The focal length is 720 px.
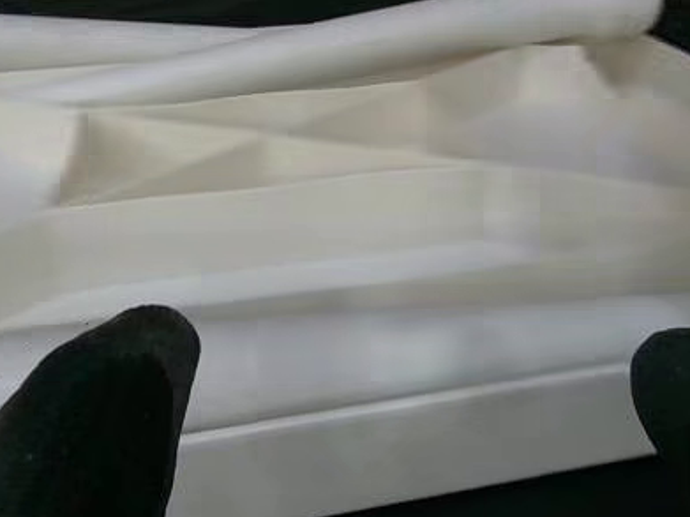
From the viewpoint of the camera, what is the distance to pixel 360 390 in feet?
0.53

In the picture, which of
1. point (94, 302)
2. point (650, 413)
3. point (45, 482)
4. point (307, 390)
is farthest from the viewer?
point (94, 302)

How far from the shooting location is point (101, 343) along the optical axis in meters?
0.08

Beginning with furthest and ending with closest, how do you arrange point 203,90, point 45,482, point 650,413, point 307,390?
point 203,90 > point 307,390 > point 650,413 > point 45,482

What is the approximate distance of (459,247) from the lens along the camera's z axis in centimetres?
24.7

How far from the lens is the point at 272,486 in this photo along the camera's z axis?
6.41 inches

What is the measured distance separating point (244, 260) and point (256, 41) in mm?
177

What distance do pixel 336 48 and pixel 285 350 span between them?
0.25 metres

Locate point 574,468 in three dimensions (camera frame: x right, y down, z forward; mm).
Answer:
(57, 52, 175)

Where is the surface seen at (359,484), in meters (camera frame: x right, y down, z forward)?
(0.003, 0.053, 0.167)

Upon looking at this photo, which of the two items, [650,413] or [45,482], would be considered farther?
[650,413]

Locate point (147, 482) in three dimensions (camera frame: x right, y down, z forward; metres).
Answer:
(-0.021, 0.024, 0.077)

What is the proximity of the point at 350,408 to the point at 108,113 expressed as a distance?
23.3 centimetres

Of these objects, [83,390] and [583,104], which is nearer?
[83,390]

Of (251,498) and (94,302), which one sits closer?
(251,498)

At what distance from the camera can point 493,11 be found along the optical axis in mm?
384

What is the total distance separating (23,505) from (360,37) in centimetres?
34.7

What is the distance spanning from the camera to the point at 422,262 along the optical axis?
0.24 metres

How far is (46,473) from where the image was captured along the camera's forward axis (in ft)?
0.21

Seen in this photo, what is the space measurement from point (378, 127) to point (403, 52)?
0.06 meters

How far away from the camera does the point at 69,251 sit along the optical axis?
242 millimetres

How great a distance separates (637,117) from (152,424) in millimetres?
341

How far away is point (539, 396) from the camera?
0.537 ft
